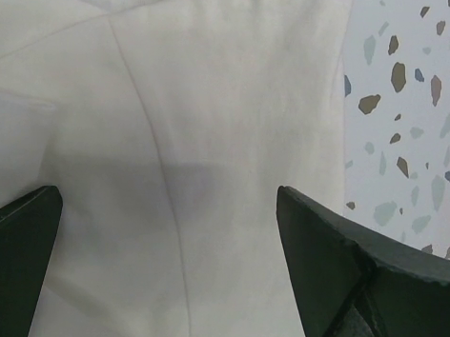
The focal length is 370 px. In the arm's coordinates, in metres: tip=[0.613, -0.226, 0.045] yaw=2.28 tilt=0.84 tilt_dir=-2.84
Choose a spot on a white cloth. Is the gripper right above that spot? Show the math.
White cloth: at (135, 61)
Spot straight below the gripper: (147, 180)
Error right in the picture ≈ -0.006 m
Error up in the picture ≈ 0.053 m
Picture right, in the arm's axes = (cos(yaw), sin(yaw)) = (cos(2.28), sin(2.28)) = (-0.651, 0.759)
Picture up, in the arm's axes = (-sin(yaw), cos(yaw)) = (-0.759, -0.651)
Move = error right × picture right + error up × picture up = -0.006 × (-0.651, 0.759) + 0.053 × (-0.759, -0.651) = (-0.036, -0.039) m
Target = tip + move = (0.613, -0.226) + (-0.036, -0.039) = (0.577, -0.265) m
Length of the move = √((-0.036)² + (-0.039)²) = 0.053 m
Lined up (within 0.02 m)? 0.053 ≥ 0.02, so no
